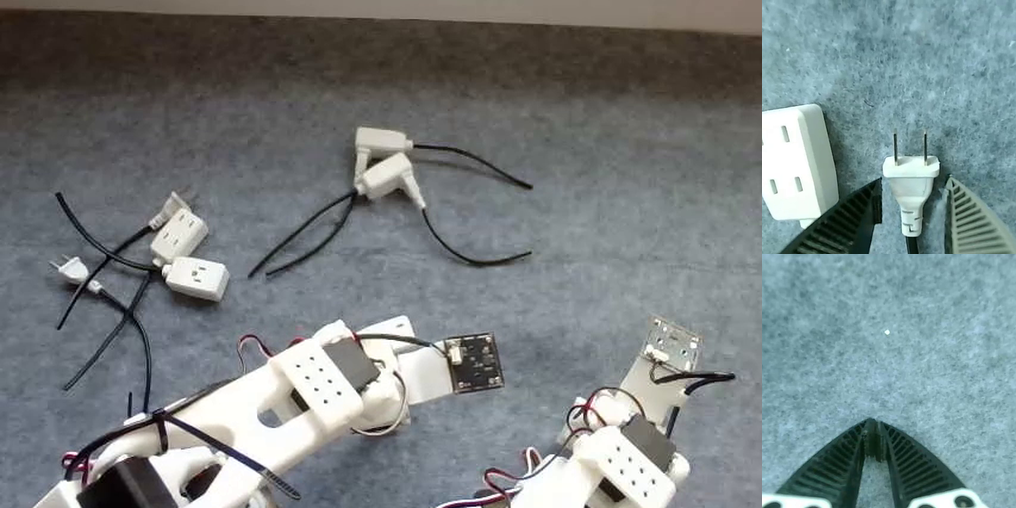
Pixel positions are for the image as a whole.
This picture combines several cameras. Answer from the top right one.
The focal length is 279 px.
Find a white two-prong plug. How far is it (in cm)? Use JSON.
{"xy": [911, 170], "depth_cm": 11.9}
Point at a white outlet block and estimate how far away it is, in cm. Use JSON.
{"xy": [788, 161], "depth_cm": 11.4}
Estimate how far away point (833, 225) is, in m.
0.097
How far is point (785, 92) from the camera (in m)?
0.127
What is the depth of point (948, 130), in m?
0.123
